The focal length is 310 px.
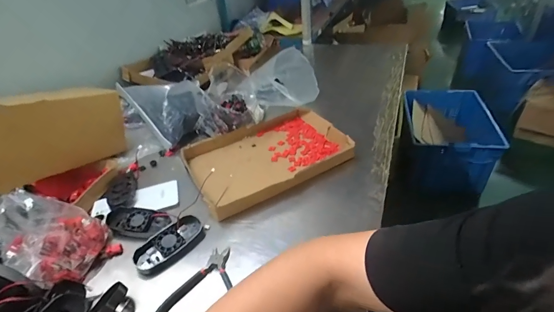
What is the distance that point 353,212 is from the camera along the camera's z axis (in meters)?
0.531

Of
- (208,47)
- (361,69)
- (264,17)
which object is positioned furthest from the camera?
(361,69)

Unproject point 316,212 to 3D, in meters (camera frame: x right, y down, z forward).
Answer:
(0.068, 0.097, 0.525)

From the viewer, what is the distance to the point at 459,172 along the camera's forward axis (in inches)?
60.22

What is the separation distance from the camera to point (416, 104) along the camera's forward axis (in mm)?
1952

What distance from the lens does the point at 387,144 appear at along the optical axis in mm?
673

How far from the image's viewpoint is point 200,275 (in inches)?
17.82

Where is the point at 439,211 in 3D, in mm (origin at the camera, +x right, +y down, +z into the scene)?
(862, 293, 1623)

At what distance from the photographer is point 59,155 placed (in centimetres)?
62.5

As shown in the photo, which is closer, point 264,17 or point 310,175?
point 310,175

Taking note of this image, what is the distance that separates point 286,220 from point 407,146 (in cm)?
119.0

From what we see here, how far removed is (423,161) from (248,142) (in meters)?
1.134

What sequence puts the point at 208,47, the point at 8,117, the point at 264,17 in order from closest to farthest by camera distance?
the point at 8,117 → the point at 208,47 → the point at 264,17

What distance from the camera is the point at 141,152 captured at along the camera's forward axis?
0.734 m

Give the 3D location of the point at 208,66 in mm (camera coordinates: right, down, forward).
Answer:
(-227, -295, 1015)

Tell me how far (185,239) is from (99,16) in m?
1.013

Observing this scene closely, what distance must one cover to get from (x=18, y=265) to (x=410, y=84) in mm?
2367

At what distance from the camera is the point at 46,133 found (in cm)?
59.4

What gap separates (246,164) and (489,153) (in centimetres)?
135.9

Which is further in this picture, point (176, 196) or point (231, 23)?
point (231, 23)

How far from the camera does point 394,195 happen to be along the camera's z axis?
1.641 metres

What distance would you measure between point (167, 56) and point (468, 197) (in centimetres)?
157.3

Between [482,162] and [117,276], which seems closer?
[117,276]
